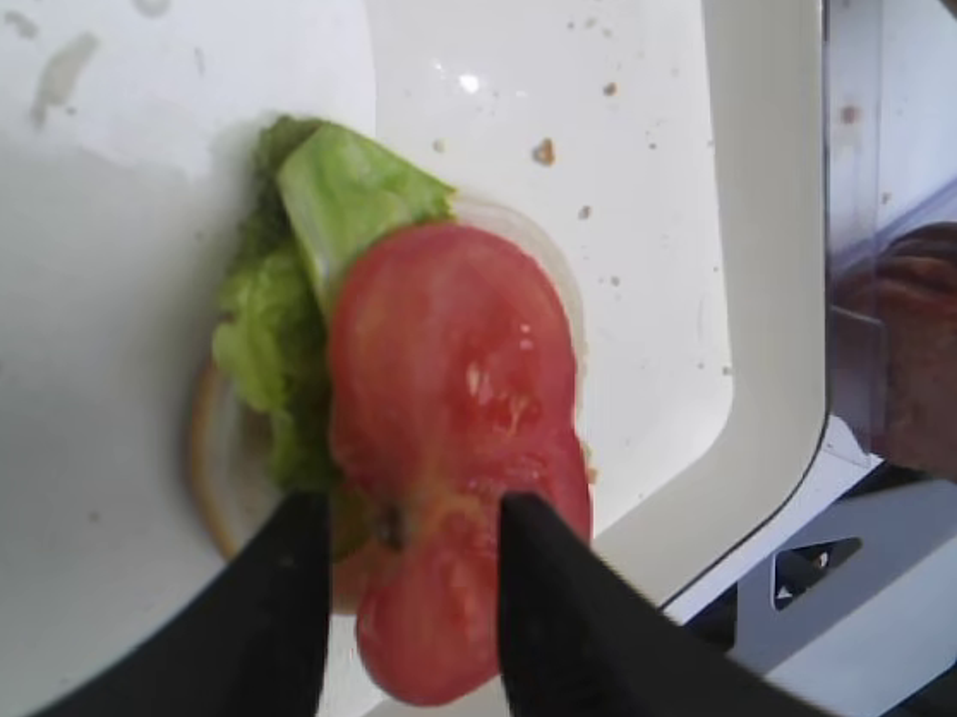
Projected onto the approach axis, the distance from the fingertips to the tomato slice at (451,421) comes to 0.015 m.
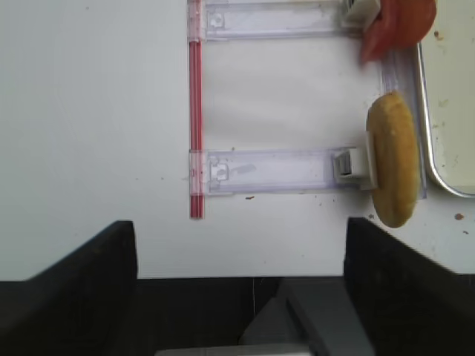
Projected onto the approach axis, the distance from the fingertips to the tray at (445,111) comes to 0.198 m.
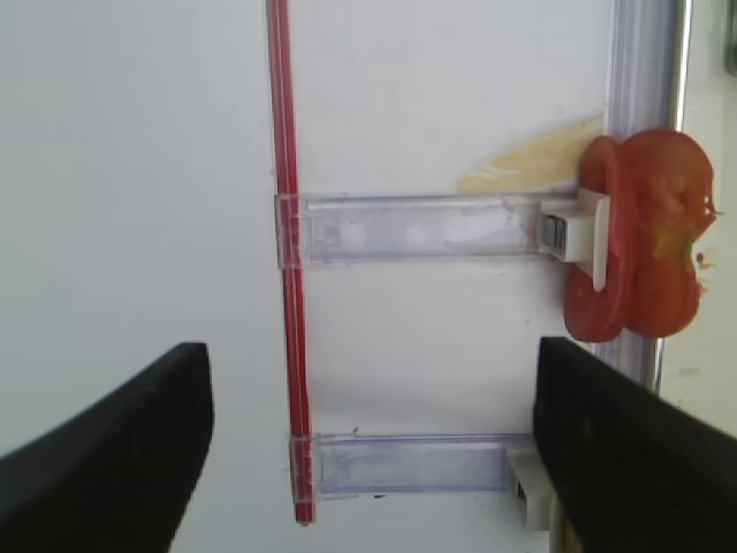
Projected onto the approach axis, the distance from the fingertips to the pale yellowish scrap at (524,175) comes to 0.177 m.
